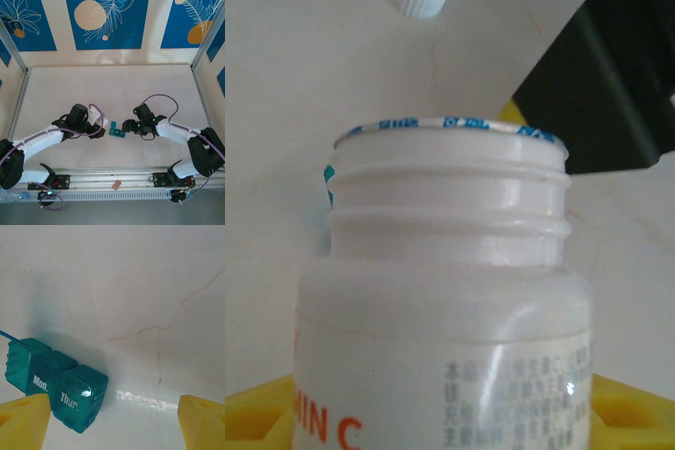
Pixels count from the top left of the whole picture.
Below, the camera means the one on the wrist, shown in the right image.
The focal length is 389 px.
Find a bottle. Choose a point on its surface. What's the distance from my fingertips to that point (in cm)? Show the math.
Where the fingertips would meet: at (433, 380), depth ≈ 9.4 cm
Bottle: at (441, 325), depth ≈ 4.7 cm
Ahead = object depth - fingertip depth = 4.7 - 9.4 = -4.7 cm
Right of the fingertips ≈ 0.0 cm
Down from the fingertips ≈ -2.4 cm
Distance = √(ahead² + right² + down²) = √((-4.7)² + 0.0² + (-2.4)²) = 5.3 cm
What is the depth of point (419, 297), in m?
0.05
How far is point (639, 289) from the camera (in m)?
0.25
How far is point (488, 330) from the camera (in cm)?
4.7
